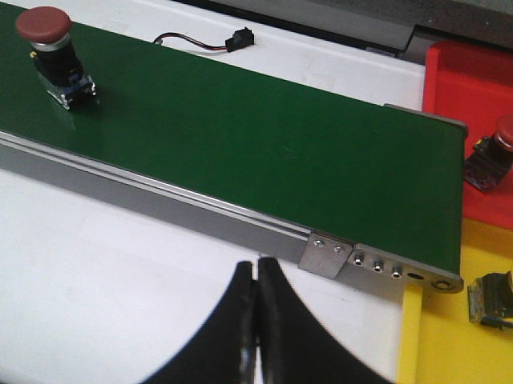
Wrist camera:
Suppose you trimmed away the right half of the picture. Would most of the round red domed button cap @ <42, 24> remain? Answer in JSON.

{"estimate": "yes"}

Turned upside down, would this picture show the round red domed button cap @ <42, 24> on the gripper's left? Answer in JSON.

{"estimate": "no"}

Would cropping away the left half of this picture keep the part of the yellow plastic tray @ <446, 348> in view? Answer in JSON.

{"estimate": "yes"}

